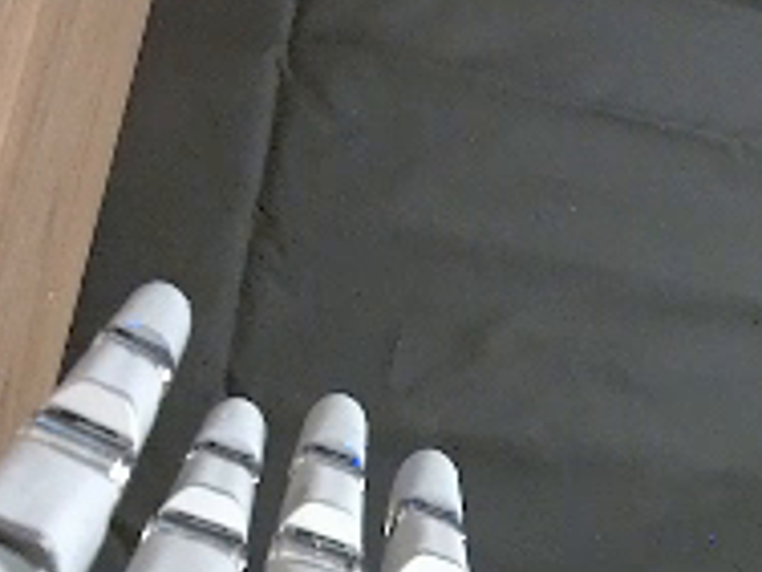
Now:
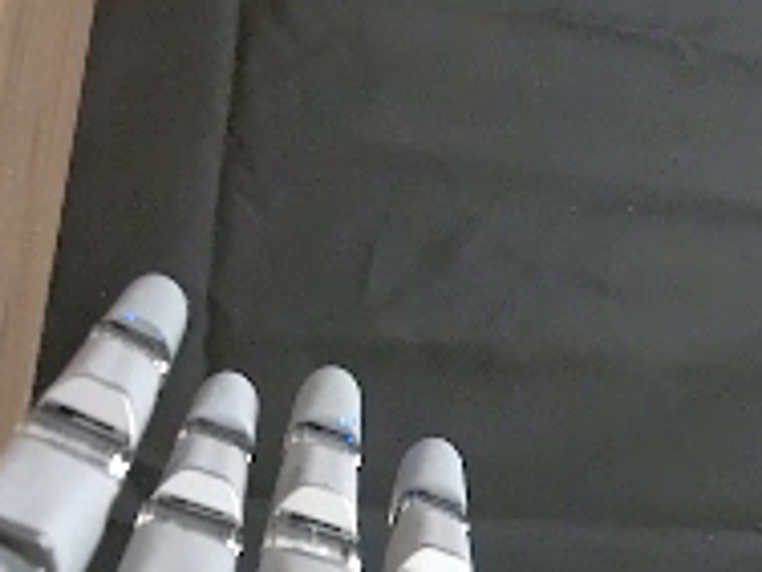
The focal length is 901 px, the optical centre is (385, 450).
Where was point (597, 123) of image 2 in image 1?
[640, 220]
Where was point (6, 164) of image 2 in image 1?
[16, 233]
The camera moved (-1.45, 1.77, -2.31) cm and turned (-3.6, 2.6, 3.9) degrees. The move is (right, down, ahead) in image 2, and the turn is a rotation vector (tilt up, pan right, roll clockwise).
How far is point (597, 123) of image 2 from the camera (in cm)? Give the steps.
Match in image 1: (640, 220)
Lens distortion: small, but non-square pixels can throw off triangulation
Estimated depth ≈ 57.7 cm
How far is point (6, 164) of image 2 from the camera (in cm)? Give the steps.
Match in image 1: (16, 233)
Lens distortion: small, but non-square pixels can throw off triangulation
Estimated depth ≈ 38.1 cm
